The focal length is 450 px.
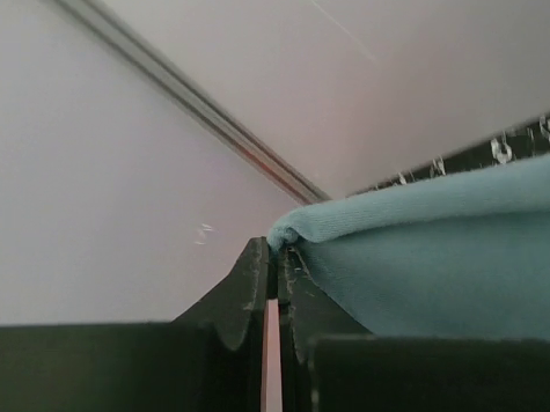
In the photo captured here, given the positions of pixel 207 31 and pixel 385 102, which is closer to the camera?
pixel 207 31

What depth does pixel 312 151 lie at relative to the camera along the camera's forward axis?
0.734 meters

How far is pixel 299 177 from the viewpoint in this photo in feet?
2.541

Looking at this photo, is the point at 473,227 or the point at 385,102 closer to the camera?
the point at 473,227

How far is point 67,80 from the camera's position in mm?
479

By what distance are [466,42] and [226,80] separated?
1.035 feet

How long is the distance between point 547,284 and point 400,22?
451 millimetres

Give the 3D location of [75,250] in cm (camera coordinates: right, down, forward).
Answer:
(-18.6, 4.2, 42.5)

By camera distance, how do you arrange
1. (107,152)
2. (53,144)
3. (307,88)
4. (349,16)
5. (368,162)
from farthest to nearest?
(368,162) > (307,88) > (349,16) > (107,152) > (53,144)

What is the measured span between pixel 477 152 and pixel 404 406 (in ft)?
2.400

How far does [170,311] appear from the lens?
489 mm

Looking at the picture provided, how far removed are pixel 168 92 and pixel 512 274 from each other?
51.4 centimetres

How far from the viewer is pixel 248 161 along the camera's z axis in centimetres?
69.6

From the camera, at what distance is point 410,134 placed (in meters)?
0.694

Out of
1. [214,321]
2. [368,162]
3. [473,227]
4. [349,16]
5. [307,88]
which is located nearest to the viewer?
[214,321]

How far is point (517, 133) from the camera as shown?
2.174 ft

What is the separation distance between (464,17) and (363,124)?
206mm

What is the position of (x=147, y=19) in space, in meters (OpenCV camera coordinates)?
(-0.156, -0.229, 0.547)

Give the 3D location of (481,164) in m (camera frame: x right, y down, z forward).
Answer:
(0.314, -0.063, 0.678)

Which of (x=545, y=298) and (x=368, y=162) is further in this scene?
(x=368, y=162)

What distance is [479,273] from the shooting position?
0.166 meters

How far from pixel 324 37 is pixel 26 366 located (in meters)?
0.578

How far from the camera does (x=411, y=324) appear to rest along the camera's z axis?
6.71 inches
